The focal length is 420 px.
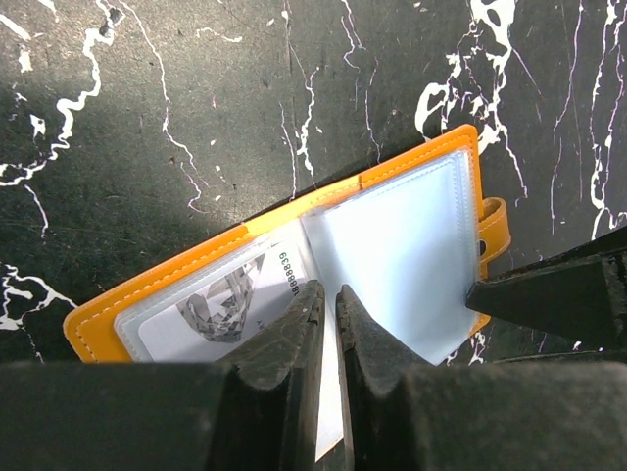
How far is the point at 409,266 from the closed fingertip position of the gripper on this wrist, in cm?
3.7

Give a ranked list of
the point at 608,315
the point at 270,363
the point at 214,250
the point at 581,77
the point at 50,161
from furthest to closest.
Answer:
the point at 581,77 > the point at 608,315 > the point at 214,250 > the point at 50,161 > the point at 270,363

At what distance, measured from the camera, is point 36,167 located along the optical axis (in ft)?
0.353

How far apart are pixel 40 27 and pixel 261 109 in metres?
0.058

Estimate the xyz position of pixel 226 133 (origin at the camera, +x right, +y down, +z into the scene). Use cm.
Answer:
(-2.6, -3.0, 12.9)

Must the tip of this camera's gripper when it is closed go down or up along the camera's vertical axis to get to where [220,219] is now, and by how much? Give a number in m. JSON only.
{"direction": "up", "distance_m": 0.024}

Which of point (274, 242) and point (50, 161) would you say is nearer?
point (50, 161)

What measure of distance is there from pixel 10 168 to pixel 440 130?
0.474ft

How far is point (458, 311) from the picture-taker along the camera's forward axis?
0.612ft

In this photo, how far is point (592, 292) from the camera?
16.3 cm

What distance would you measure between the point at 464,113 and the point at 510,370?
0.164 metres

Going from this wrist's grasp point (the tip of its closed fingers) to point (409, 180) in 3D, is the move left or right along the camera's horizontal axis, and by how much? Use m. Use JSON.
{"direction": "right", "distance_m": 0.031}

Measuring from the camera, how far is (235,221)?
0.448 ft

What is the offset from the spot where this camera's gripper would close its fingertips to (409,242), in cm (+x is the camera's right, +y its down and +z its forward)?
(3.2, -1.6, 1.3)

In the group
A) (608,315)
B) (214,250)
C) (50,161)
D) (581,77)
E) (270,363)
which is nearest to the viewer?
(270,363)

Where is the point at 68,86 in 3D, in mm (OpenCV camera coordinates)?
(-60, -37, 107)

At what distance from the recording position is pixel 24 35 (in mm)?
100

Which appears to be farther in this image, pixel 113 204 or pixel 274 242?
pixel 274 242

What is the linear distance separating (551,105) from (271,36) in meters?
0.152

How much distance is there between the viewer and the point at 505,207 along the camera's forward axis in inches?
7.44

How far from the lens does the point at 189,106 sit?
0.399 feet

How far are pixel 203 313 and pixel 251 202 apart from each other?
0.038 metres

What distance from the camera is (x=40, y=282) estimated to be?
11.4 centimetres

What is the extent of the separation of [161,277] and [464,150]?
0.403 feet

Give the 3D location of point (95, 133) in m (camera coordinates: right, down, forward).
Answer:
(-0.056, -0.026, 0.112)

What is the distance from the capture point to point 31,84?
0.338ft
